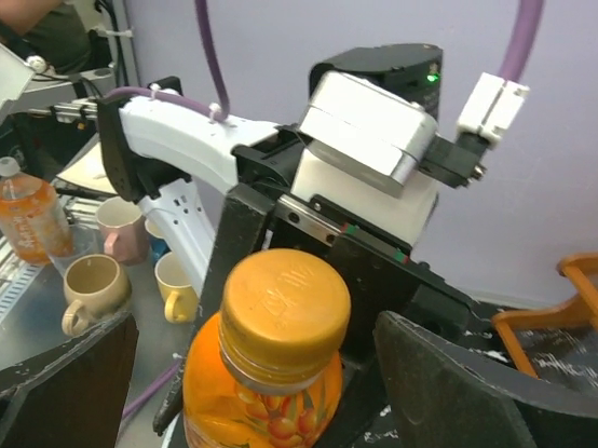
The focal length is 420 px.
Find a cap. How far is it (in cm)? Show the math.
Position in the image: (287, 301)
Opposite edges: (271, 383), (296, 251)
Size in pixels = sqrt((296 - 271)^2 + (383 - 251)^2) = 134 px
True size: about 4.2 cm
Depth = focal length * true size / size in pixels = 420 * 4.2 / 134 = 13.2 cm
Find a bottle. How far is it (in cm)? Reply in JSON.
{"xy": [263, 362], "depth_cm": 12.3}
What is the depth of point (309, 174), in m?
0.186
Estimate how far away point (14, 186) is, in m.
0.689
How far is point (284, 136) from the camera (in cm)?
33.9
